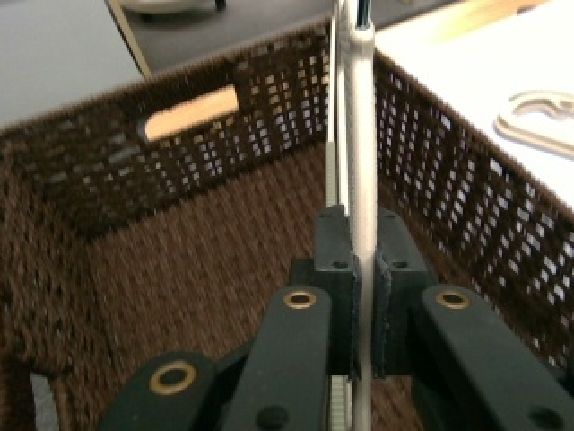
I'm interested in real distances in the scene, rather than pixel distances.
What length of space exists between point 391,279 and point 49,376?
0.199 meters

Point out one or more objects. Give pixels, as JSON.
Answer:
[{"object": "bar", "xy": [357, 135]}]

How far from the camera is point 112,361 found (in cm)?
27.7

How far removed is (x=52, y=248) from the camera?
10.57 inches

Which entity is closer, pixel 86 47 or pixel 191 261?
pixel 191 261

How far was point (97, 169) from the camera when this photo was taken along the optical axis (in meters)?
0.304

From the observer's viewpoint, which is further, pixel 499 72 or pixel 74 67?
pixel 74 67

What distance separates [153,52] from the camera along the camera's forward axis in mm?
1628

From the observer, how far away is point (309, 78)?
33.3 centimetres

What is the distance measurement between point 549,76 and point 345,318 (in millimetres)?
473

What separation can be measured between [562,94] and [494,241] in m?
0.264

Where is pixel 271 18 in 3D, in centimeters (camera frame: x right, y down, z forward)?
(-6.4, -85.4, 169.6)

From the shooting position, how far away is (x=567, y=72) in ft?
1.365

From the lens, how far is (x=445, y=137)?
23.7cm

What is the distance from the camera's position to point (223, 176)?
36.3 centimetres

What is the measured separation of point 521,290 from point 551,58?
0.351 m

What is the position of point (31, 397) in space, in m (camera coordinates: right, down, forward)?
(-0.115, 0.082, 0.183)

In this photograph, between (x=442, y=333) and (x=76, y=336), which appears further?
(x=76, y=336)
